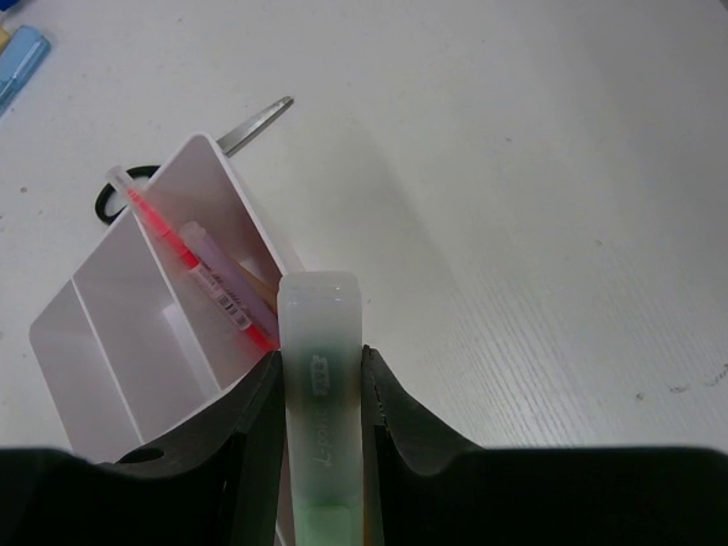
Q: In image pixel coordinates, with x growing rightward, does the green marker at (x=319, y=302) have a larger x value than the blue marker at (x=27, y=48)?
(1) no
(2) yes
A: 2
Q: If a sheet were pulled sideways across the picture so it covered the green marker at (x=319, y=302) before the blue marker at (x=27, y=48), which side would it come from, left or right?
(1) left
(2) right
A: 2
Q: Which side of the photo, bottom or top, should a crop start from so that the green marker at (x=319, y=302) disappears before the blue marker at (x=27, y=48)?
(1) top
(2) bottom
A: 2
